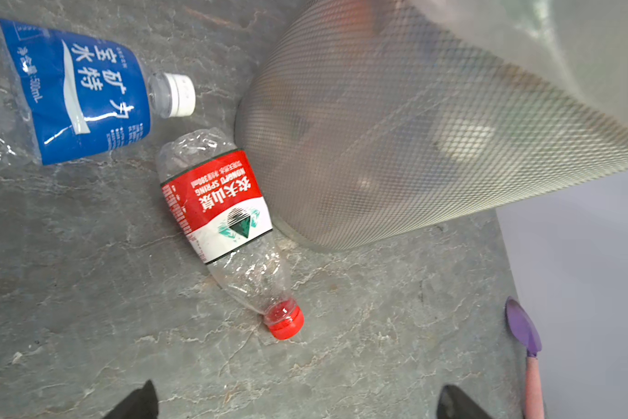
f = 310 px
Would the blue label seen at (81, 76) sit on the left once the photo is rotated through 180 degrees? no
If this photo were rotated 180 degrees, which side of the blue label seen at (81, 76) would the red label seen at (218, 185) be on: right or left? left
